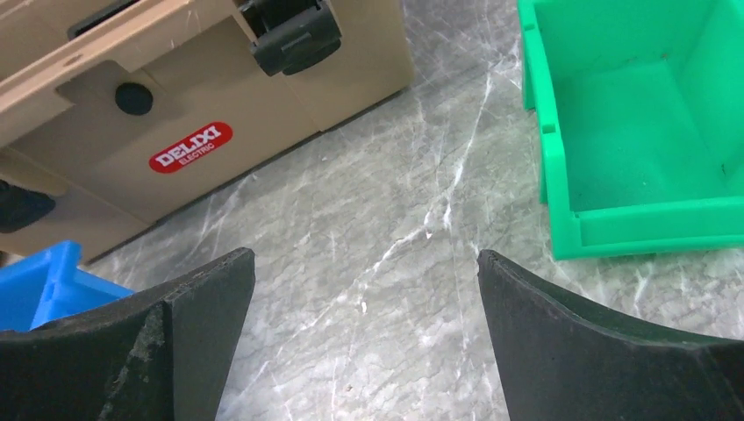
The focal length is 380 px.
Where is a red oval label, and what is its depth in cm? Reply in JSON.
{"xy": [197, 145], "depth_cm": 33.0}
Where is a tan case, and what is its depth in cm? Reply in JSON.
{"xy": [81, 149], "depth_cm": 29.2}
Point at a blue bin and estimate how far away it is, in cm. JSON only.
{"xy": [50, 291], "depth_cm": 23.0}
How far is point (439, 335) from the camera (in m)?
0.253
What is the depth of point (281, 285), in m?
0.311
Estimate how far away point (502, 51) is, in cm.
36.0
